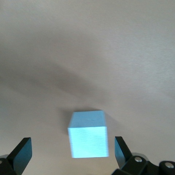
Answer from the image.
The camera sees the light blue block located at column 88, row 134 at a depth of 23.6 cm.
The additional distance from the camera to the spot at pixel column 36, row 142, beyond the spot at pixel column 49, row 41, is 6.0 cm.
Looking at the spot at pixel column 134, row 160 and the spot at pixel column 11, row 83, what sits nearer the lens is the spot at pixel column 134, row 160.
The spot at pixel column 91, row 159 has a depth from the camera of 31.4 cm.
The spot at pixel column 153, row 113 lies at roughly 27.6 cm from the camera.
